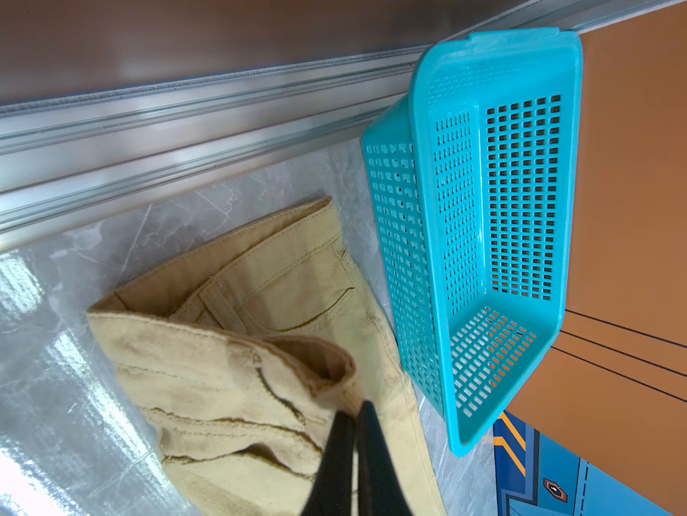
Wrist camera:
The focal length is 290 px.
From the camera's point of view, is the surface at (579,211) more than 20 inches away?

no

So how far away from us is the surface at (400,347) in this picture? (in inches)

Depth: 13.9 inches.

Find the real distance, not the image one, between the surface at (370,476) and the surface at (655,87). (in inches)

I'd say 15.2 inches.

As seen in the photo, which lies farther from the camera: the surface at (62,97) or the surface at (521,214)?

The surface at (521,214) is the more distant one.

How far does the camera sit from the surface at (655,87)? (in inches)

It's 9.8 inches away.

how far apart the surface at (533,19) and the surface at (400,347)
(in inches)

I get 14.0 inches.

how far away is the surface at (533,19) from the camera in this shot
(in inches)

About 10.8 inches from the camera.

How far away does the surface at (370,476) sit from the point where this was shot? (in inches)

It's about 2.6 inches away.

